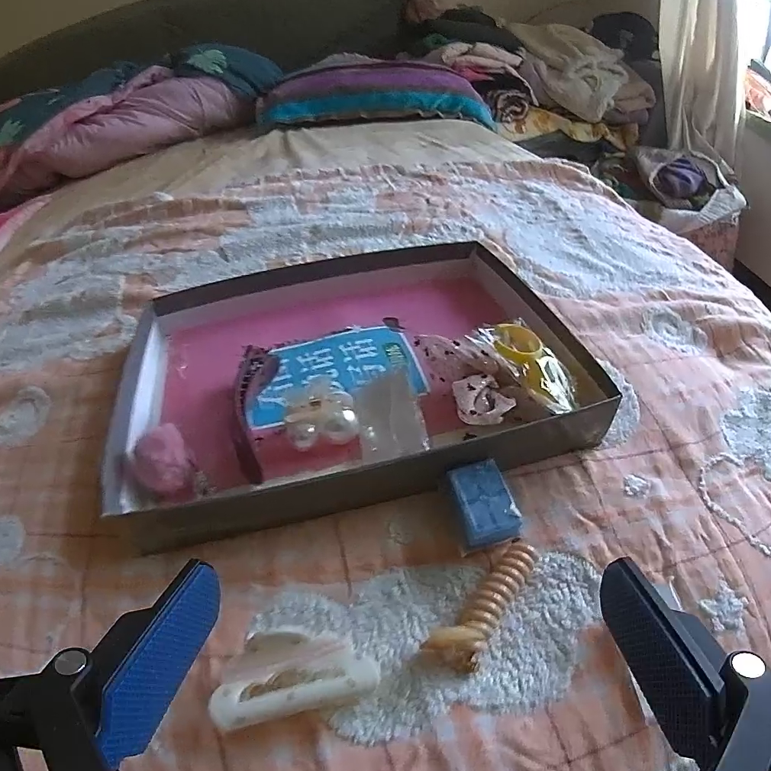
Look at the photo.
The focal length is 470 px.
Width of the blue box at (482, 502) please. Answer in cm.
3.2 cm
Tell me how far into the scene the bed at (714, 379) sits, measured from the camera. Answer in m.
0.341 m
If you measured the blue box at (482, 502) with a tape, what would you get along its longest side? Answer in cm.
4.5 cm
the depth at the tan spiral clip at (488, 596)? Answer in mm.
216 mm
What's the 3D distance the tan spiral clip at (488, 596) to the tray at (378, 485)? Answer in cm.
8.0 cm
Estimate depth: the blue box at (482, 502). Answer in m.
0.240 m
